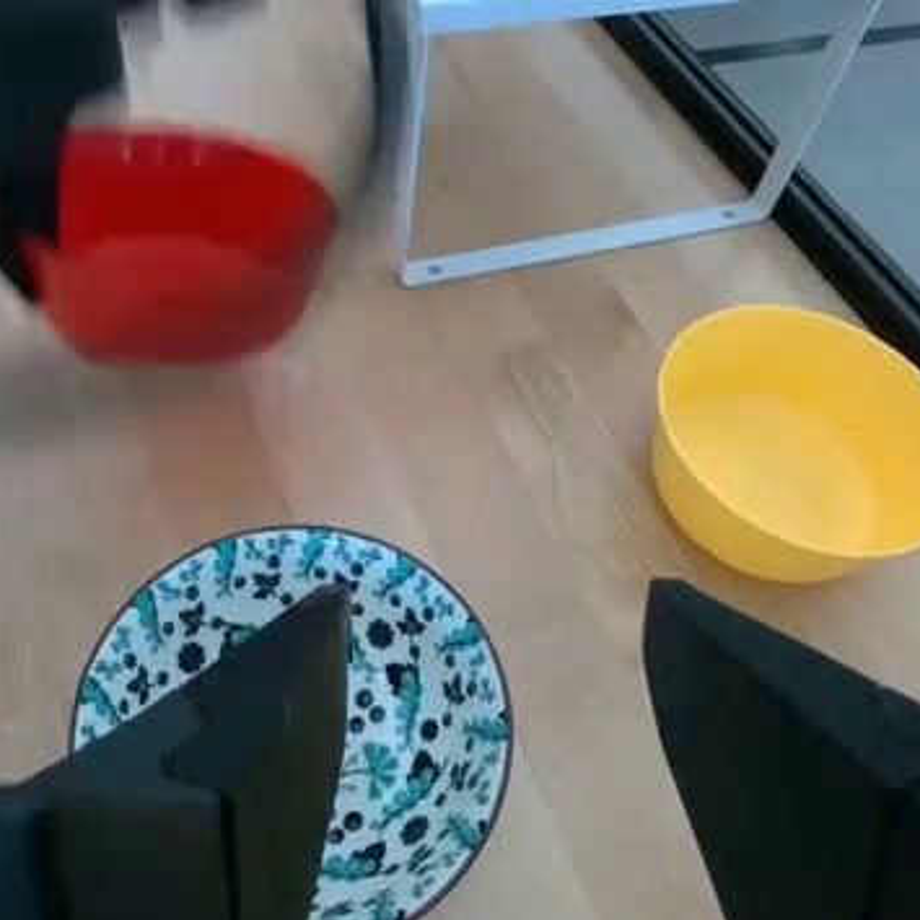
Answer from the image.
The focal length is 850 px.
approach-axis distance from fingertips to the yellow mini bowl near [812, 457] ... 24.6 centimeters
jaw tips to the patterned bowl near [426, 755] forward along the gripper's axis ... 11.9 centimeters
Image up/down needed from the gripper's centerline for the patterned bowl near [426, 755] ... Down
left/right shift for the yellow mini bowl near [812, 457] ... Right: 16.2 centimeters
TCP lateral offset to the patterned bowl near [426, 755] ... Left: 0.6 centimeters
